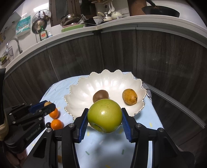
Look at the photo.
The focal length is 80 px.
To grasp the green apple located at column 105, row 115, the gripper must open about 45 mm.
